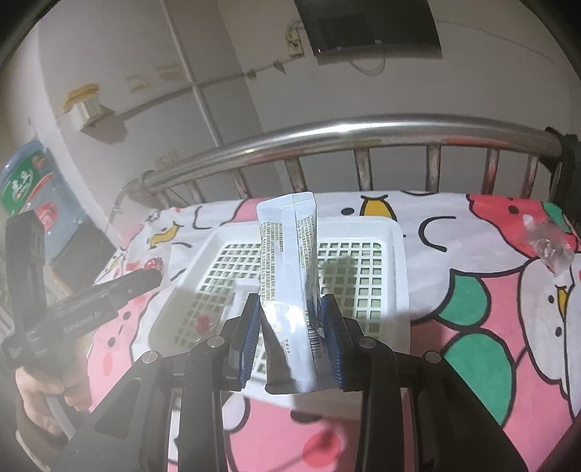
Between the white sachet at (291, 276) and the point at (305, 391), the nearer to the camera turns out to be the point at (305, 391).
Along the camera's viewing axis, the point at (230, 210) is 48.4 centimeters out.
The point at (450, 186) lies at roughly 120.8 centimeters from the camera.
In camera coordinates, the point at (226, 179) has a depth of 109.7 centimeters.
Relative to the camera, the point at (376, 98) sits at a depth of 105.1 centimeters.
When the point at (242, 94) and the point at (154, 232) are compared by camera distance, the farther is the point at (242, 94).
